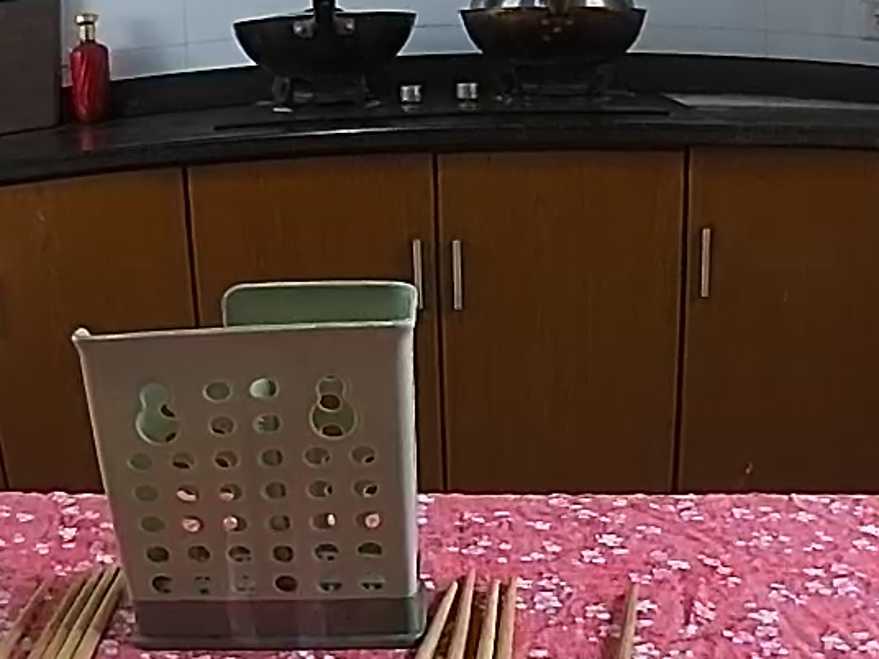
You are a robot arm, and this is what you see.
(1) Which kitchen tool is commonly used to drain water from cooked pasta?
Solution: A colander
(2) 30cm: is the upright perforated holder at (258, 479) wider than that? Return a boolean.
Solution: False
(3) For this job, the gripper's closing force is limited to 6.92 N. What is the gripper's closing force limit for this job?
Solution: The closing force limit is 6.92 N.
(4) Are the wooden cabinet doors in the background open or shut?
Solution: The cabinet doors are shut.
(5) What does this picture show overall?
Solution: It shows a kitchen with a holder full of round holes and some wooden sticks on a pink floral cloth, in front of wooden cabinets and a stove with two pans.
